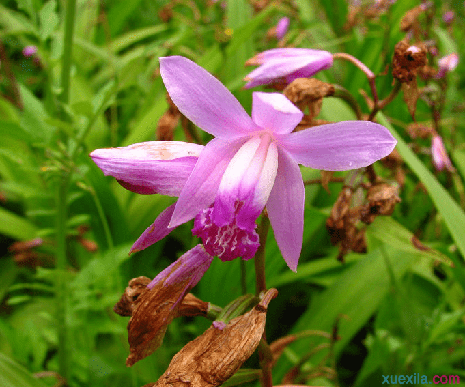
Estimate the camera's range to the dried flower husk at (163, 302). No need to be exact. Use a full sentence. The dried flower husk at (163, 302) is at a depth of 5 inches.
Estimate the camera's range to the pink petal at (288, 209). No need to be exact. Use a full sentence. The pink petal at (288, 209) is at a depth of 5 inches.
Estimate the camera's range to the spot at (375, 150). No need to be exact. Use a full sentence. The spot at (375, 150) is at a depth of 4 inches.
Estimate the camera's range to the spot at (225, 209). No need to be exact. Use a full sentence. The spot at (225, 209) is at a depth of 4 inches.
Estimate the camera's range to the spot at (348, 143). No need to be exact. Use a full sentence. The spot at (348, 143) is at a depth of 4 inches.
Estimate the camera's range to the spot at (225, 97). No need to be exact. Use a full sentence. The spot at (225, 97) is at a depth of 4 inches.
